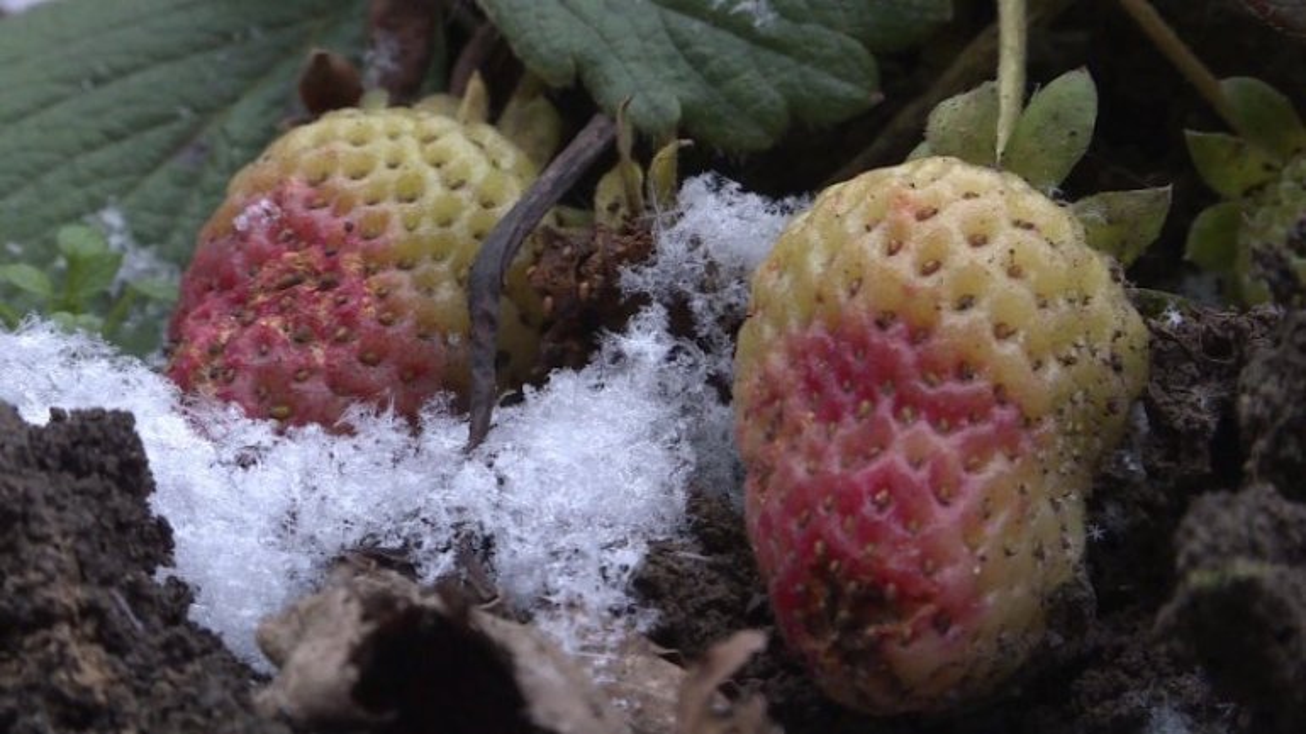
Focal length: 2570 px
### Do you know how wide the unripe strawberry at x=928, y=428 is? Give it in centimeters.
2.1 cm

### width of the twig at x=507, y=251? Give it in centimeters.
0.2 cm

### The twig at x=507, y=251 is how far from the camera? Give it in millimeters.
164 mm

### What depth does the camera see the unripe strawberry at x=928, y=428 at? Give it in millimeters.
143 mm

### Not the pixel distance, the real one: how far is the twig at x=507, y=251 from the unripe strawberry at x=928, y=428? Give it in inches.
1.4 in

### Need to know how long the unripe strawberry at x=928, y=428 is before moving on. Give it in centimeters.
3.1 cm

